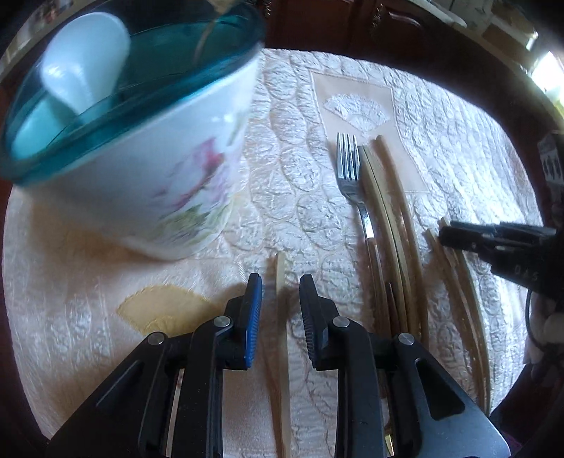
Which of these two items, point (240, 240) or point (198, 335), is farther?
point (240, 240)

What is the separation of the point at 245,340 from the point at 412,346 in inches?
2.55

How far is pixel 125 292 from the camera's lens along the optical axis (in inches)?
4.50

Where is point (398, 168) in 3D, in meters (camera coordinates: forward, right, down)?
(0.183, 0.116, -0.060)

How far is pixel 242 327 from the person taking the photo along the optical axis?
0.078 m

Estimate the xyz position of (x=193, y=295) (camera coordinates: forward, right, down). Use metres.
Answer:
(0.123, -0.053, 0.040)

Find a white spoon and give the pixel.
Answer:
[84, 63]

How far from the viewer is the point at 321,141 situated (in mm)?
178

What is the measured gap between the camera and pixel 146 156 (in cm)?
4.3

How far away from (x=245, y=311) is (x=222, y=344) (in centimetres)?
1.9

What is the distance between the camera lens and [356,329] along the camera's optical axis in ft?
0.242

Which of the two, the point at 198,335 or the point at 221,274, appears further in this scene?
the point at 221,274

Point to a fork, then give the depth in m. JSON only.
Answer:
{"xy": [348, 175], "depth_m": 0.170}

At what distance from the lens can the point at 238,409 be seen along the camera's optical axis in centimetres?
9.5

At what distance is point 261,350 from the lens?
0.114 metres

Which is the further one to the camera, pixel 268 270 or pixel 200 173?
pixel 268 270

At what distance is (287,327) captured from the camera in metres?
0.121

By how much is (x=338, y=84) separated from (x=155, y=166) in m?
0.210

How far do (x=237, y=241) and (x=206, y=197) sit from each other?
0.062 metres
